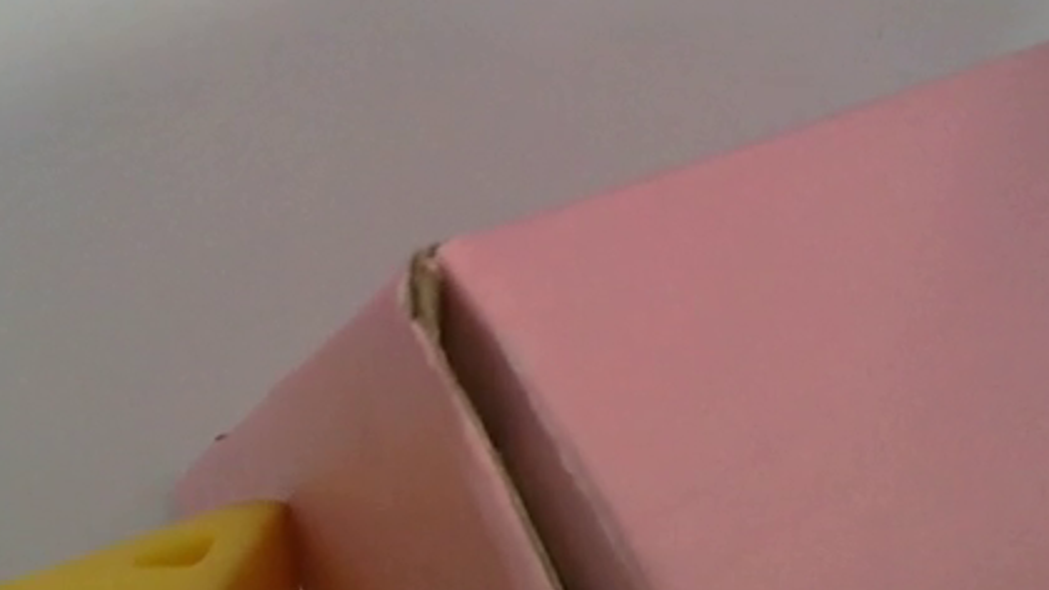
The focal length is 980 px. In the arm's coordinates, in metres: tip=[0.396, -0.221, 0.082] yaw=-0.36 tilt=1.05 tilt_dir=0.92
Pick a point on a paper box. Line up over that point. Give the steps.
Paper box: pixel (882, 391)
Going straight down, the gripper lands at: (546, 553)
Offset right in the image ≈ 0.010 m
Offset up in the image ≈ 0.006 m
Image right, in the arm's axes = (cos(yaw), sin(yaw)) = (cos(-0.36), sin(-0.36)) = (0.936, -0.352)
Image up, in the arm's axes = (-sin(yaw), cos(yaw)) = (0.352, 0.936)
Move = offset right * image right + offset up * image up = 0.010 * (0.936, -0.352) + 0.006 * (0.352, 0.936) = (0.011, 0.002) m
Target = tip + move = (0.396, -0.221) + (0.011, 0.002) = (0.407, -0.219) m
Distance to move = sqrt(0.011^2 + 0.002^2) = 0.011 m
Lined up before moving (within 0.02 m)? 0.011 < 0.02, so yes
